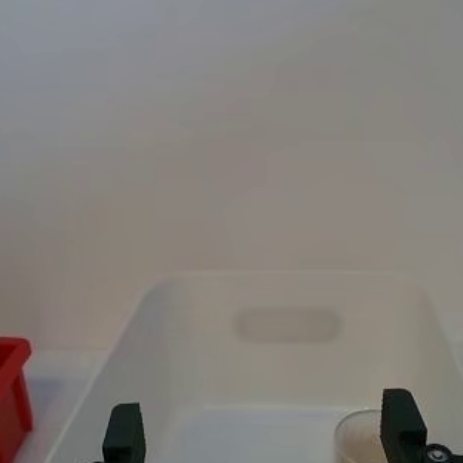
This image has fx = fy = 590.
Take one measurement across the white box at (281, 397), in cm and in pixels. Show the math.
Actual size ~ 20.6 cm
Edge pixels: (62, 435), (457, 367)
Apparent size = sqrt((457 - 62)**2 + (435 - 367)**2) = 401 px
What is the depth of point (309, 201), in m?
0.487
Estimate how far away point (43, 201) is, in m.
0.503
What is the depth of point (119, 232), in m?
0.512
